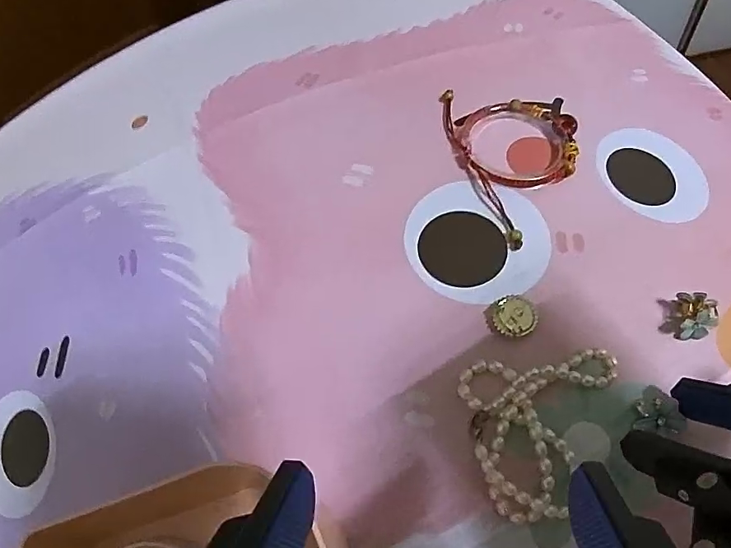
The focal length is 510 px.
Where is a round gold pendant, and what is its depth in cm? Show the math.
Pixel: (510, 313)
Edge pixels: (486, 324), (535, 312)
Size in pixels = √((535 - 486)² + (324 - 312)²) = 50 px
Real size ≈ 2.2 cm
Depth = focal length · real size / size in pixels = 510 · 2.2 / 50 = 22.4 cm
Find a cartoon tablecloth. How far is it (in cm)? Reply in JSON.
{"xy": [315, 295], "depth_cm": 22.5}
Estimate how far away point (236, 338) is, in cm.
21.7
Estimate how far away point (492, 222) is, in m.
0.239
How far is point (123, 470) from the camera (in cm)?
19.3
